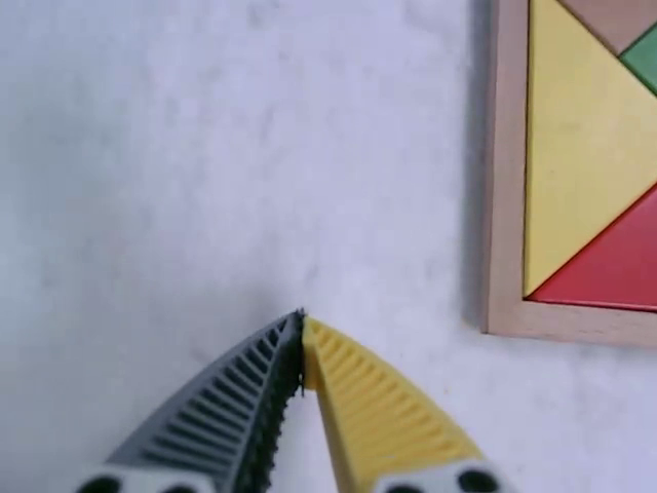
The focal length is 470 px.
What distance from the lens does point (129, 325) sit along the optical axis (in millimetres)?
133

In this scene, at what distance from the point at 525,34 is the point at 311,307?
9.5 cm

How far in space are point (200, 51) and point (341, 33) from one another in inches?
1.66

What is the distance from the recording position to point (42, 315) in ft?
0.443

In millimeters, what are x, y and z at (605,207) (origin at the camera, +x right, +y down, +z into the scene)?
(74, -8, 121)

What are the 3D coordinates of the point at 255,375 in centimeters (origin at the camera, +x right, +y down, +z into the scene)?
(-1.4, 3.0, 10.3)

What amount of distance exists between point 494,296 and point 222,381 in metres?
0.073

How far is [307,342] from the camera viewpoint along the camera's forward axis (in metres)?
0.115

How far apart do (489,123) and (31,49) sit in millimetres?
139

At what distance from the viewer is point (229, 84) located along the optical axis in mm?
138

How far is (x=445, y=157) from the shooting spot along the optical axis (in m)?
0.133

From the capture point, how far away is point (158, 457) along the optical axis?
81 mm

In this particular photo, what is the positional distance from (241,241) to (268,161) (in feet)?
0.080

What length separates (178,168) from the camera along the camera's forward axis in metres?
0.136

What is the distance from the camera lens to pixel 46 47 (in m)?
0.143

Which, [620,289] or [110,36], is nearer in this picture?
[620,289]

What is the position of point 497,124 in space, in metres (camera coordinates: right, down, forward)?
(0.048, -0.031, 0.126)

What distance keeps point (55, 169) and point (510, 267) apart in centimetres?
13.2

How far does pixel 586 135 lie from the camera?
0.404 ft
